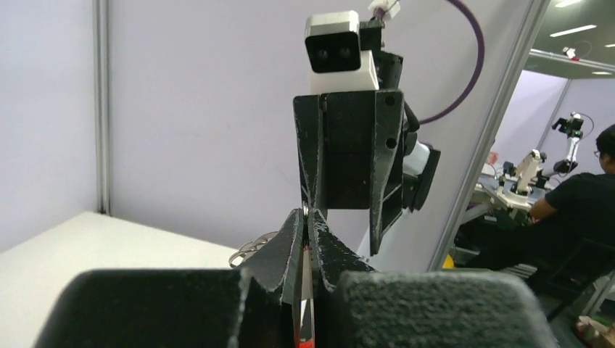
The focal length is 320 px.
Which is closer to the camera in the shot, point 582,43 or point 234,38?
point 234,38

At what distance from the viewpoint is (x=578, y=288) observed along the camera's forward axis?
1644 millimetres

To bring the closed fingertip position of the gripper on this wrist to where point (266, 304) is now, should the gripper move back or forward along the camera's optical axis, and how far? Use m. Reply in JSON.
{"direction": "back", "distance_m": 0.106}

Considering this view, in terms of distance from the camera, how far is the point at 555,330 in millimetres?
2175

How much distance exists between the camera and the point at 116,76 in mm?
863

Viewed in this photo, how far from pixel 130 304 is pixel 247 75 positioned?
2.758ft

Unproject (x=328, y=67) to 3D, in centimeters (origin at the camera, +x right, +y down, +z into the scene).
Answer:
(1.4, -9.5, 27.2)

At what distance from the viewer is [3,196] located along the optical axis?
68.3 cm

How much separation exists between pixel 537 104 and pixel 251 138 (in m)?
3.21

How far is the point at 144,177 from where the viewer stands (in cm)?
94.8

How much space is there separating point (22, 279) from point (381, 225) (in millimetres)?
803

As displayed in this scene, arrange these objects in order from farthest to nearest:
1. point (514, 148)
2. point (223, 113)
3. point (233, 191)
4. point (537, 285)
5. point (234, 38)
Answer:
point (514, 148)
point (537, 285)
point (233, 191)
point (223, 113)
point (234, 38)

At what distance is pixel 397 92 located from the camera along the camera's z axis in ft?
0.81

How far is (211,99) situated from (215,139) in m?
0.11

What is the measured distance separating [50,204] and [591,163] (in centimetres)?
309.7

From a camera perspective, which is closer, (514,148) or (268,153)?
(268,153)

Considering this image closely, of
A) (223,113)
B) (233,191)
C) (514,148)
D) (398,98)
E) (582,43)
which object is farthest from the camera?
(514,148)

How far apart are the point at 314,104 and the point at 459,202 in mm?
690

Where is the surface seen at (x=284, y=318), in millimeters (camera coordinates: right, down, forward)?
(-4, 23, 51)

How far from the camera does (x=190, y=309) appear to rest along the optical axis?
31 mm

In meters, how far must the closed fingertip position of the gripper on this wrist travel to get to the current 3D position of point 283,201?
0.76

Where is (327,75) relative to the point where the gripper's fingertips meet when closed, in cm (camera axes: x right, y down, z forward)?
(1.5, -10.8, 12.8)

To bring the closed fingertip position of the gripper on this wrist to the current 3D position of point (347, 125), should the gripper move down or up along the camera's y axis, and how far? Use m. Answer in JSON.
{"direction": "up", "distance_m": 0.062}

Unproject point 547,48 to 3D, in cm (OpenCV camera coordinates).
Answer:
(197.2, -107.4, 259.9)

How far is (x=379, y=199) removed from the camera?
223mm

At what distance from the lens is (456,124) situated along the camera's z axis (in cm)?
76.9

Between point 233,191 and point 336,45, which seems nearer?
point 336,45
